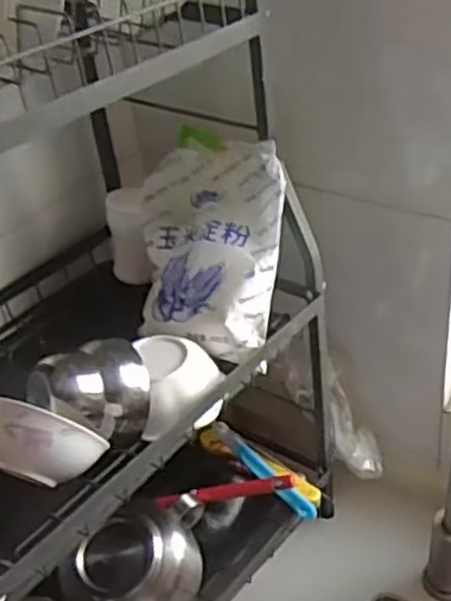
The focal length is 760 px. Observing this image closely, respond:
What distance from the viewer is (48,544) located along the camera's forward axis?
48.9 cm

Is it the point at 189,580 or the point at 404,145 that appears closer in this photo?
the point at 189,580

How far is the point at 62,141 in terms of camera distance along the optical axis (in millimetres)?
769

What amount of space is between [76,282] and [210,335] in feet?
0.68

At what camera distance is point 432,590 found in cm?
75.9

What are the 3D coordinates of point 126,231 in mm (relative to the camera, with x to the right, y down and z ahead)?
(-96, -67, 768)

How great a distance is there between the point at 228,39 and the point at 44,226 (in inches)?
11.39

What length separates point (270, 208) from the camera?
644 millimetres

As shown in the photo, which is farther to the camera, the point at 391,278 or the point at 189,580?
the point at 391,278

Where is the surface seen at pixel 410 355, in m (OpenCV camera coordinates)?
(0.223, 0.067, 0.906)

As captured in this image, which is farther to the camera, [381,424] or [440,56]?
[381,424]

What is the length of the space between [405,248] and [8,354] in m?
0.44

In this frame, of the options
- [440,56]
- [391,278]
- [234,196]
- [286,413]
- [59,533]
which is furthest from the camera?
[286,413]

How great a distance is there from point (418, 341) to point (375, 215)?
0.17 meters

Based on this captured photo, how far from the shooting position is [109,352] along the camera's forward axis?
0.61 meters

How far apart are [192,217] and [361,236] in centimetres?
23.3

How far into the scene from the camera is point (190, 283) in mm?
650

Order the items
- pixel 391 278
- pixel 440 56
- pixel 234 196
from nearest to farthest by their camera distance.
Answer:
pixel 234 196 → pixel 440 56 → pixel 391 278

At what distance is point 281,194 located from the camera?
64.2cm

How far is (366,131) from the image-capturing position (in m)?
0.78

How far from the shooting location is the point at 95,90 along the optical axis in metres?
0.48

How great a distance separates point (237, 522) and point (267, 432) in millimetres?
208

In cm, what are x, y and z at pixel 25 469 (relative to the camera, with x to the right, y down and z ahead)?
(-13.6, 11.6, 53.2)
